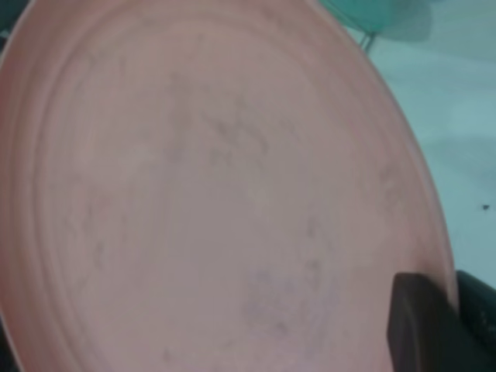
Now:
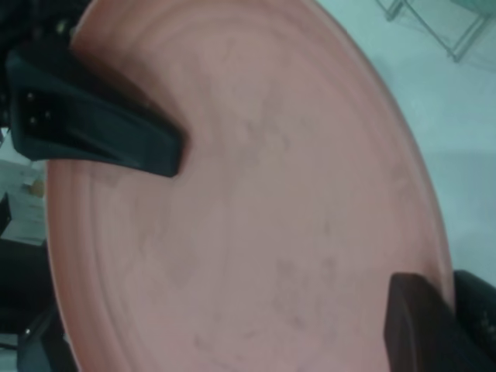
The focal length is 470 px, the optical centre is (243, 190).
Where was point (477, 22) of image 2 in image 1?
[363, 42]
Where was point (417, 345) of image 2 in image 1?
on the gripper
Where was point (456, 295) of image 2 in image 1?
on the gripper
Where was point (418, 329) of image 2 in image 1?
on the gripper
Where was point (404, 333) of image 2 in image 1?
on the gripper
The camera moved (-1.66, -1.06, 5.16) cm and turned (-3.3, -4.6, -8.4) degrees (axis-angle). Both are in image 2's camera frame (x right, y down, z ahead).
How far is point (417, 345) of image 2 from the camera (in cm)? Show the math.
In image 1: it moves with the camera, so can't triangulate
Estimated depth ≈ 9.0 cm
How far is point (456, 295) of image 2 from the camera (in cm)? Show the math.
In image 1: it moves with the camera, so can't triangulate
Estimated depth ≈ 11.7 cm
